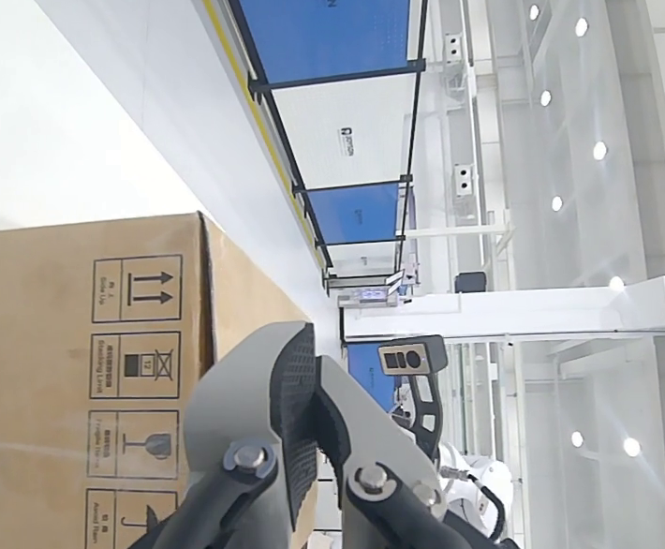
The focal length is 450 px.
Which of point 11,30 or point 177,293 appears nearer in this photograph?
point 177,293

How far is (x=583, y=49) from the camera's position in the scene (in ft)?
18.912

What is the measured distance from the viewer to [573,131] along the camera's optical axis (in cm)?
586.6

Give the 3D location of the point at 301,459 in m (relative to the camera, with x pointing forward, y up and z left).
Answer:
(0.108, -0.047, 0.008)

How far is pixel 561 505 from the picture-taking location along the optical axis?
223.85 inches

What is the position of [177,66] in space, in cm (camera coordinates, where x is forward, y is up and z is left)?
(211.3, 91.4, 68.9)

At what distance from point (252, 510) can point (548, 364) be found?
278.39 inches

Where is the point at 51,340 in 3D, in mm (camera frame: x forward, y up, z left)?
(218, -32, 144)

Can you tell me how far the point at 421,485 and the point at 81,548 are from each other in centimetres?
19.5

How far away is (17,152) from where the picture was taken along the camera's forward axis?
315 mm

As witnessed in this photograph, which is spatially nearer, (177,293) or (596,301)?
(177,293)

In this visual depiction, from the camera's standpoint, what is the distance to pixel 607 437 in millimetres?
5275

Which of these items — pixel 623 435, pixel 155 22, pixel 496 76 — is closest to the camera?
pixel 155 22

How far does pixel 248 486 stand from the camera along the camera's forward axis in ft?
0.257

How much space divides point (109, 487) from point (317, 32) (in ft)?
10.082

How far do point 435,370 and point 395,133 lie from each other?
139.12 inches

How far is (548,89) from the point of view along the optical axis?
6.486 m

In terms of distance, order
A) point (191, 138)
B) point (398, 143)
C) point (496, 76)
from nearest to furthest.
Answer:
point (191, 138) < point (398, 143) < point (496, 76)

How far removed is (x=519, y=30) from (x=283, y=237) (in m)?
4.825

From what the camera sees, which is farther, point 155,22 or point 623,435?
point 623,435

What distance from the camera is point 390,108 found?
11.406 ft

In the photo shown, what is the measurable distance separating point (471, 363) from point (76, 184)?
728.1cm

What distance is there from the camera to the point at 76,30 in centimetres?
139.5
